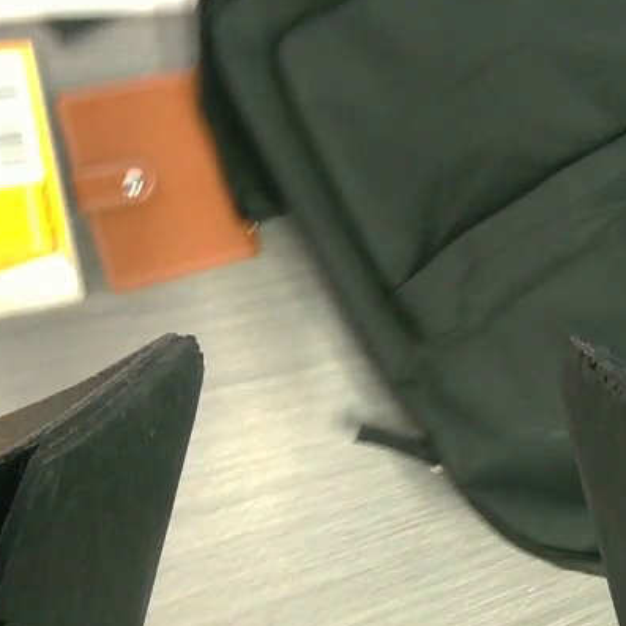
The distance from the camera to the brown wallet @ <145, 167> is 0.319m.
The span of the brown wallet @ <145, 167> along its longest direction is 0.104m.
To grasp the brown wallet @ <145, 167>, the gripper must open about 0.072m.
